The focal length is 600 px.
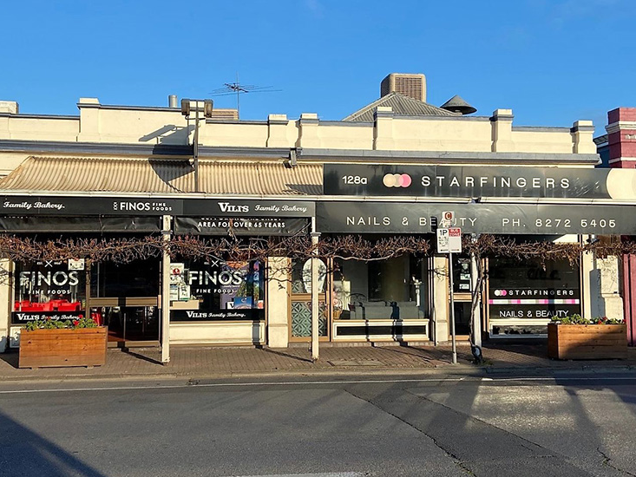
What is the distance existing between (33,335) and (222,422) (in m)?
6.12

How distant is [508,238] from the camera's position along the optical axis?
14906 mm

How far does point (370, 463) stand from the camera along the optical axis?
584 centimetres

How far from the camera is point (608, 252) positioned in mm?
13990

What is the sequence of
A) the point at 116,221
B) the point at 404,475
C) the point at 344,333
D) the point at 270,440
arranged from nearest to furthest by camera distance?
the point at 404,475
the point at 270,440
the point at 116,221
the point at 344,333

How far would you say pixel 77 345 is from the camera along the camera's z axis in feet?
39.0

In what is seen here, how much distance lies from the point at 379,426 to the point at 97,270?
31.9ft

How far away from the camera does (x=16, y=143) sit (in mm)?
14224

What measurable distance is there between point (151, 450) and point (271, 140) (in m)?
10.3

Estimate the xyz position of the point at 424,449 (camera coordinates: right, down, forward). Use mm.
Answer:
(1119, 2218, 6335)

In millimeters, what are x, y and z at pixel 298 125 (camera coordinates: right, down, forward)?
(-500, -2953, 15665)

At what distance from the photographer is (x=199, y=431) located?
7099 mm

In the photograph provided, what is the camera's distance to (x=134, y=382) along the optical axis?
10.9 m

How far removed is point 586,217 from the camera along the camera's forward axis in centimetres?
1337

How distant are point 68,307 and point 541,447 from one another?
1168cm

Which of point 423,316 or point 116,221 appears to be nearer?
point 116,221

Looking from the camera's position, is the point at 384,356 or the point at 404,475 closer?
the point at 404,475

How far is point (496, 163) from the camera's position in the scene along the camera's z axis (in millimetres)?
15907

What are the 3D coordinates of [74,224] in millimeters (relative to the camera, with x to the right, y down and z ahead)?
(-5173, -304, 12637)

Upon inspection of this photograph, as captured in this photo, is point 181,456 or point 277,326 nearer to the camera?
point 181,456

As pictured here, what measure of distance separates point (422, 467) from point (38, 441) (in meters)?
4.20

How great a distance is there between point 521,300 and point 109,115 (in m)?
11.7

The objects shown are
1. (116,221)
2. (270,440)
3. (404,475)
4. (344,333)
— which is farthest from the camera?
(344,333)
